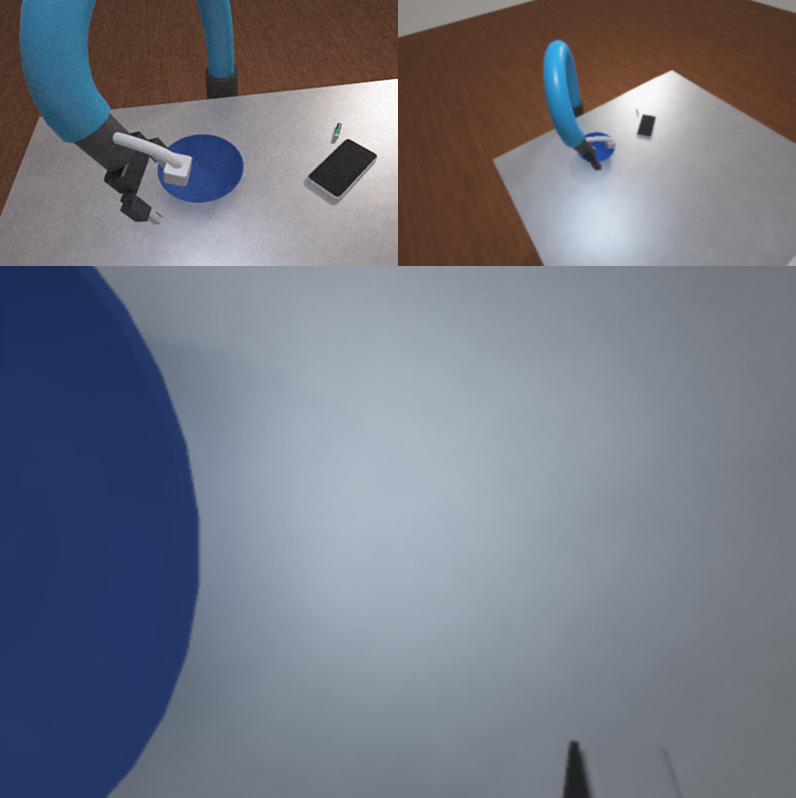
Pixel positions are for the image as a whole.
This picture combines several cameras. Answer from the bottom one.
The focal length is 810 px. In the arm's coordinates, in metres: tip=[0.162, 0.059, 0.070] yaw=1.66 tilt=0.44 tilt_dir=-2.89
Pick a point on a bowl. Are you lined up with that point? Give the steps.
Bowl: pixel (12, 508)
Spot straight below the gripper: (380, 630)
Error right in the image ≈ -0.091 m
Error up in the image ≈ 0.030 m
Image right, in the arm's axes = (cos(yaw), sin(yaw)) = (cos(1.66), sin(1.66)) = (-0.089, 0.996)
Image up, in the arm's axes = (-sin(yaw), cos(yaw)) = (-0.996, -0.089)
Move = error right × image right + error up × image up = -0.091 × (-0.089, 0.996) + 0.030 × (-0.996, -0.089) = (-0.022, -0.093) m
Target = tip + move = (0.162, 0.059) + (-0.022, -0.093) = (0.140, -0.034) m
Length of the move = √((-0.022)² + (-0.093)²) = 0.096 m
Lined up (within 0.02 m)? 0.096 ≥ 0.02, so no
